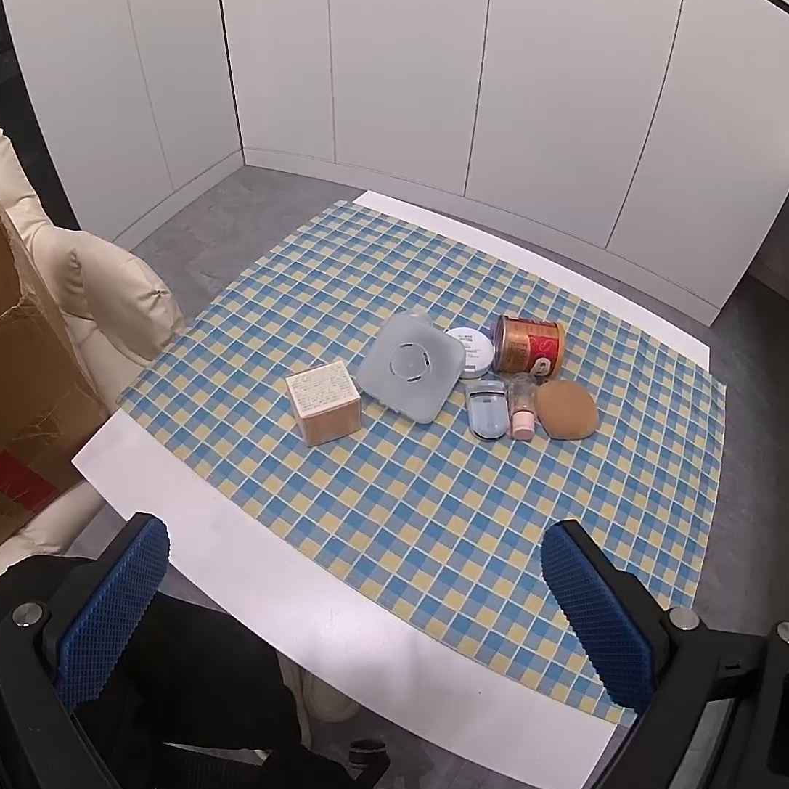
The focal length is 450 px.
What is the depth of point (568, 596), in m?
0.09
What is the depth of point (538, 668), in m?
0.27
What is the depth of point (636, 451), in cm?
36.7
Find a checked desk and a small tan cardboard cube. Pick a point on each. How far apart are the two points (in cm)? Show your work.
Checked desk: pixel (421, 536), depth ≈ 33.4 cm
Small tan cardboard cube: pixel (323, 398), depth ≈ 34.8 cm
Offset in the image plane ≈ 13.2 cm
Depth offset = 34.8 - 33.4 = 1.4 cm
Total distance = √(offset in the image plane² + depth offset²) = √(13.2² + 1.4²) = 13.3 cm
